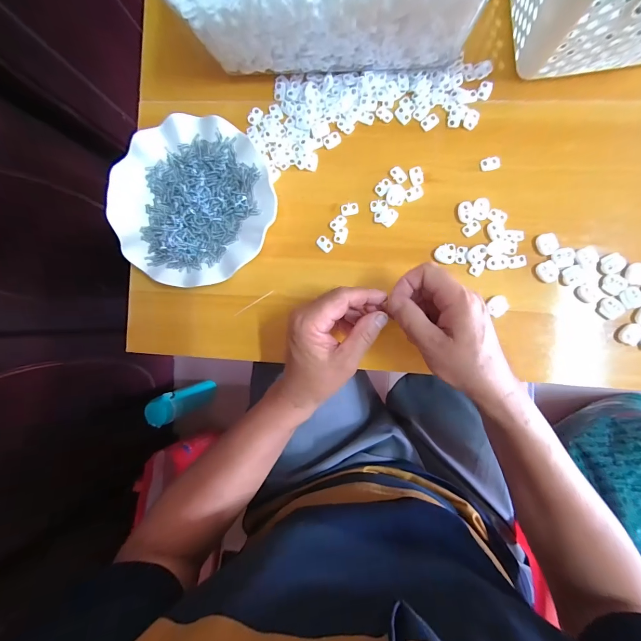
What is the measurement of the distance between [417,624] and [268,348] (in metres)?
0.27

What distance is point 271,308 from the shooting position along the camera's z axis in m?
0.38

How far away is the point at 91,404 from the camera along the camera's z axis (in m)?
0.64

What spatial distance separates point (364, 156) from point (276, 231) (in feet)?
0.43

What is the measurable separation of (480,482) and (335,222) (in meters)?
0.38

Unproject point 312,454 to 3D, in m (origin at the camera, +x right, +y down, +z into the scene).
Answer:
(-0.009, 0.182, 0.435)

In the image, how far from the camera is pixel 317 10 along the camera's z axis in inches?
11.21

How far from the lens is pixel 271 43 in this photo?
329 mm

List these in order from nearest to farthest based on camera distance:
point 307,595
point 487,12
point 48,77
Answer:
point 307,595 → point 487,12 → point 48,77

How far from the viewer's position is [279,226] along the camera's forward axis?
391 mm

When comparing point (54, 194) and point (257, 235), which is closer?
point (257, 235)

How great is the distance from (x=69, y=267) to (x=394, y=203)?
542mm

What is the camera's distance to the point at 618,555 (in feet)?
0.82

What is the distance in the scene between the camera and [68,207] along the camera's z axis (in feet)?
1.80

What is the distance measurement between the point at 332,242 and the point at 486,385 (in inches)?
8.52

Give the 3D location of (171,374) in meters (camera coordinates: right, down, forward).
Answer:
(-0.401, 0.147, 0.893)

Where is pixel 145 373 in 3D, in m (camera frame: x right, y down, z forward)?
(-0.399, 0.123, 0.761)

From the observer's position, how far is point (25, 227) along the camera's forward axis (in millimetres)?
494

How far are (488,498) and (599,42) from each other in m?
0.49

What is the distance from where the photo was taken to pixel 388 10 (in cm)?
27.6

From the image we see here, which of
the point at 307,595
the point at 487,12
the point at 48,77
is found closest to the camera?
the point at 307,595

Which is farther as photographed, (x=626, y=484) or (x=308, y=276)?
(x=626, y=484)

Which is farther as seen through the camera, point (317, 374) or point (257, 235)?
point (257, 235)
